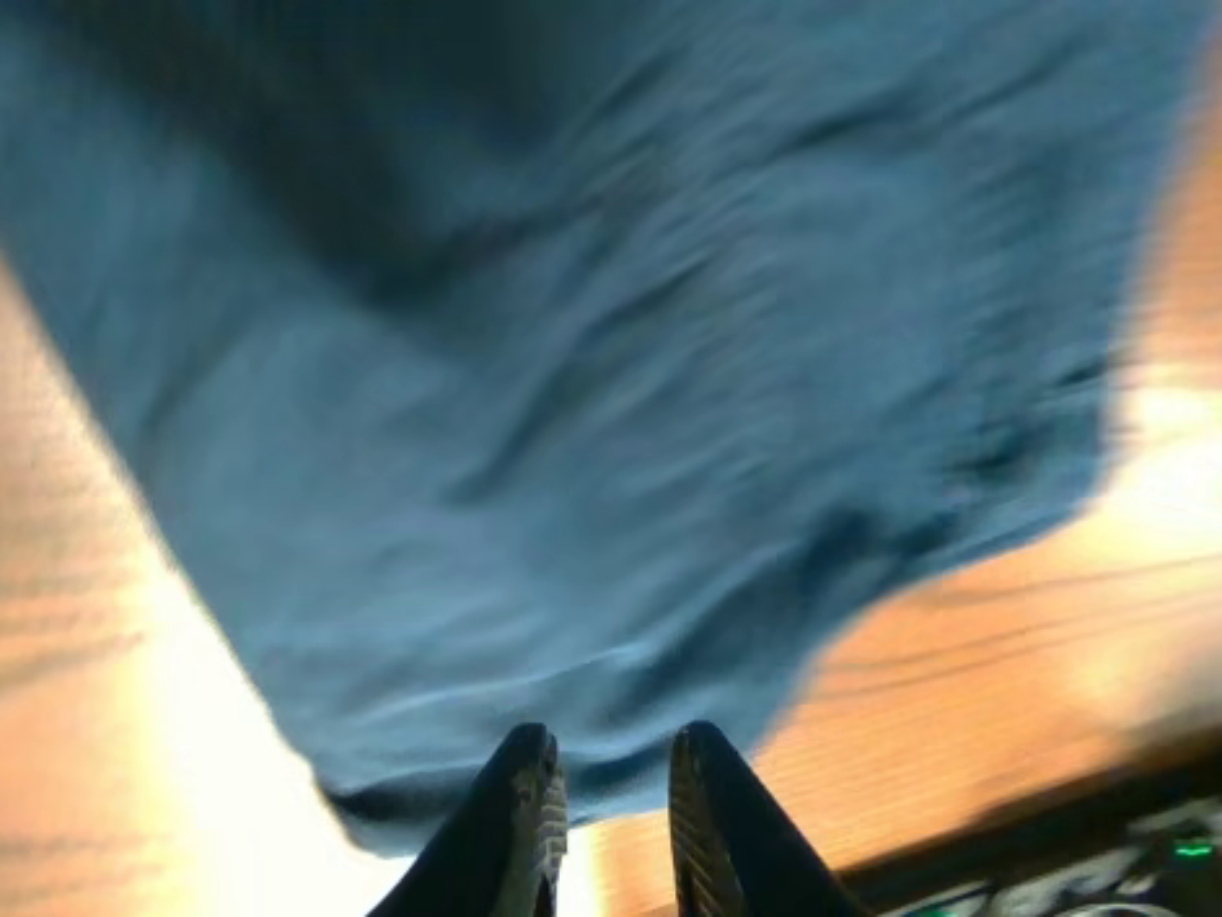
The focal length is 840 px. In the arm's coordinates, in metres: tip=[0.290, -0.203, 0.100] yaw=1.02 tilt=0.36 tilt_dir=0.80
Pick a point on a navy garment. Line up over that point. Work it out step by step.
Navy garment: at (578, 306)
Spot straight below the gripper: (437, 380)
Offset right in the picture: about 0.033 m
Offset up in the picture: about 0.013 m
Picture right, in the arm's axes = (cos(yaw), sin(yaw)) = (cos(1.02), sin(1.02)) = (0.523, 0.852)
Picture up, in the arm's axes = (-sin(yaw), cos(yaw)) = (-0.852, 0.523)
Move = offset right * picture right + offset up * picture up = 0.033 * (0.523, 0.852) + 0.013 * (-0.852, 0.523) = (0.006, 0.035) m
New position = tip + move = (0.290, -0.203) + (0.006, 0.035) = (0.296, -0.168) m
Distance to move = sqrt(0.006^2 + 0.035^2) = 0.036 m
Lined up before the move (within 0.02 m)? 0.036 >= 0.02, so no
